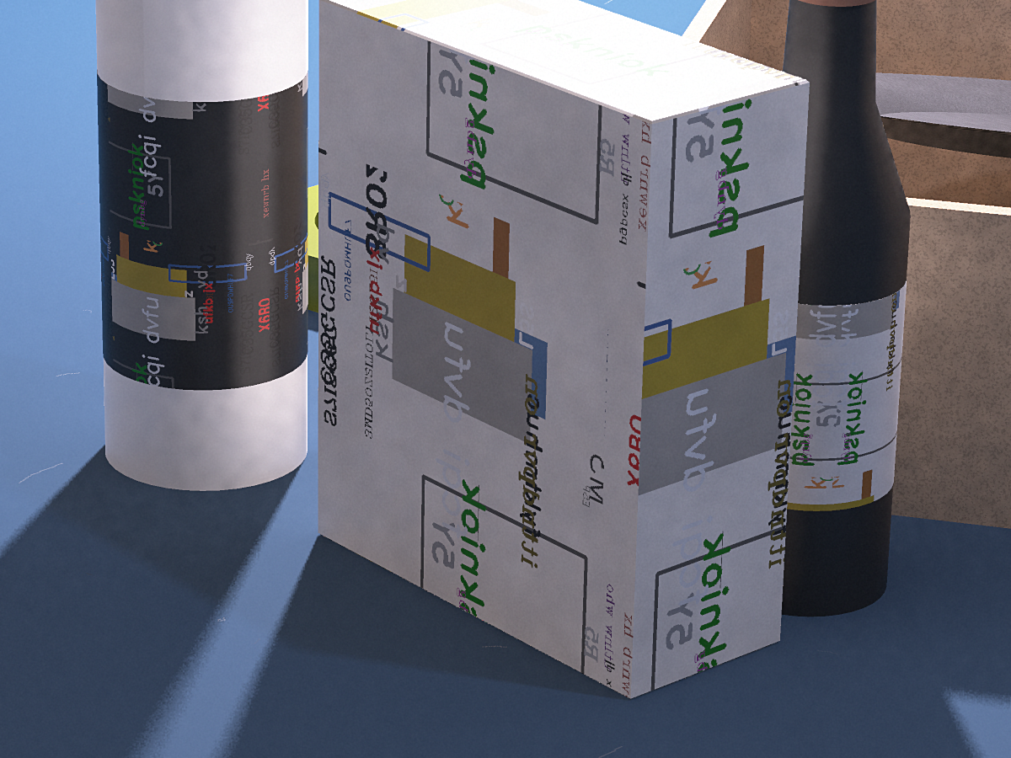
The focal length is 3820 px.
**Camera distance of the box at (560, 324)?**
Approximately 4.1 ft.

**Give an estimate of the distance between the point at (122, 164) and the box at (560, 324).**
Approximately 0.7 ft.

**Give an estimate of the distance between the point at (890, 525) and the point at (334, 326).**
Approximately 0.7 ft.

**is the point at (334, 326) closer than 8 ft to the camera**
Yes.

**How far back from the lens is the point at (890, 525)?**
Approximately 4.4 ft.

**distance from camera to the point at (443, 274)?**
Approximately 4.2 ft.

**Where along the depth axis is the point at (339, 139), counting from the camera?**
Approximately 4.3 ft.

**At what distance from the camera does the point at (538, 239) appear?**
Approximately 4.0 ft.

